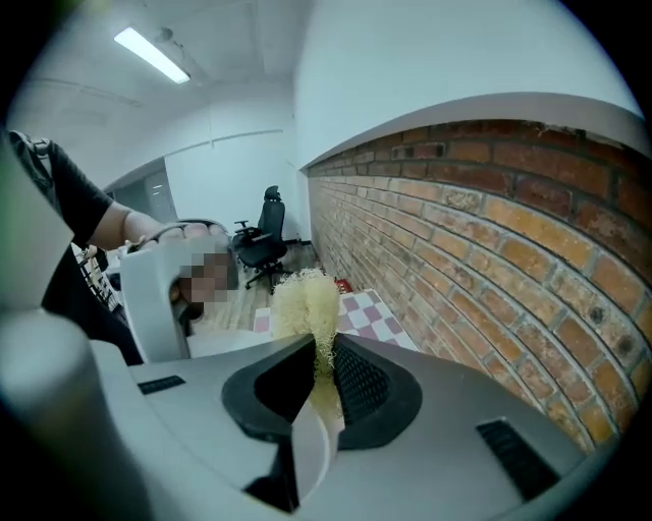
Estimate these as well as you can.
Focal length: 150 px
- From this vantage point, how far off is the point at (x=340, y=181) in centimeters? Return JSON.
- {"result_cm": 104.8}
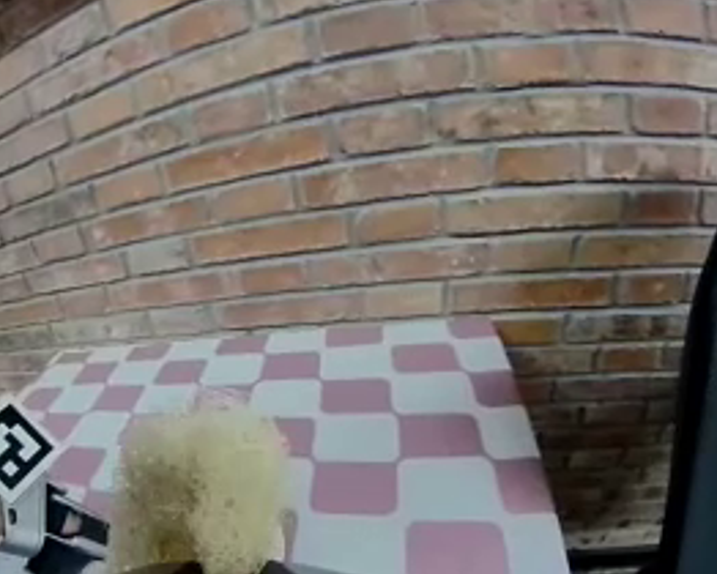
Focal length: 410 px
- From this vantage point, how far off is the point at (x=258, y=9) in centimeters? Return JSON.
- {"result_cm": 45.6}
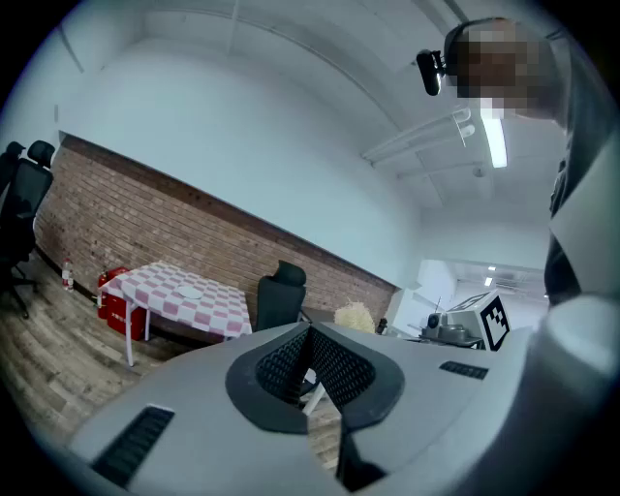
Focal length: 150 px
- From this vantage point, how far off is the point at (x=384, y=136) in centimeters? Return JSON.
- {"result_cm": 155.0}
